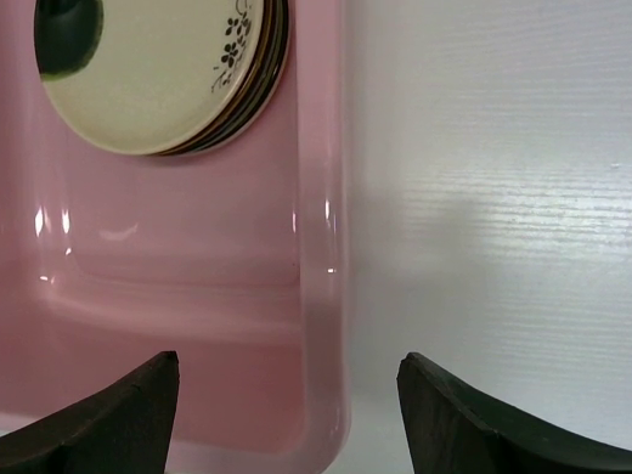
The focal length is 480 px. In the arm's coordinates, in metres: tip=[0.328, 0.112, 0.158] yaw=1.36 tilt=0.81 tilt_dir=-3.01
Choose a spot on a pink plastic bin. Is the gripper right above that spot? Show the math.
Pink plastic bin: pixel (62, 261)
Spot straight below the gripper: (315, 343)
Offset right in the picture ≈ -0.250 m
Offset up in the picture ≈ 0.022 m
Picture right, in the arm's axes = (cos(yaw), sin(yaw)) = (cos(1.36), sin(1.36)) = (0.209, 0.978)
Picture up, in the arm's axes = (-sin(yaw), cos(yaw)) = (-0.978, 0.209)
Move = offset right · picture right + offset up · picture up = -0.250 · (0.209, 0.978) + 0.022 · (-0.978, 0.209) = (-0.074, -0.240) m
New position = tip + move = (0.328, 0.112) + (-0.074, -0.240) = (0.254, -0.128) m
Distance to move = √((-0.074)² + (-0.240)²) = 0.251 m
Lined up (within 0.02 m)? 0.251 ≥ 0.02, so no
